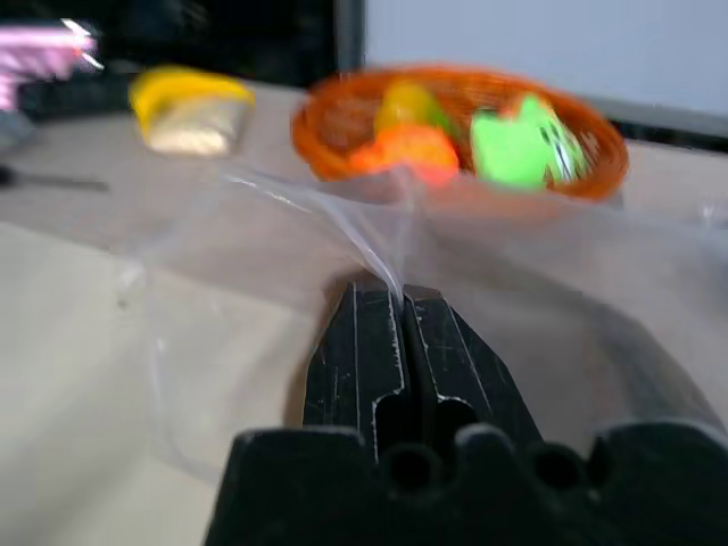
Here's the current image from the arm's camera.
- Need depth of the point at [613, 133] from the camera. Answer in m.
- Around 0.36 m.
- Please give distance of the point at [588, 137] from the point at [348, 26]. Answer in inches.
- My estimate is 19 in.
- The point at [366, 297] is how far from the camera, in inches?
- That's 3 in.
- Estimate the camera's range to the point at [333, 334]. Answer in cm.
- Approximately 7 cm.
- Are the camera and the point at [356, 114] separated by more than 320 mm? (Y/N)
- Y
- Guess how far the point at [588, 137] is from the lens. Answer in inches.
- 15 in or so.
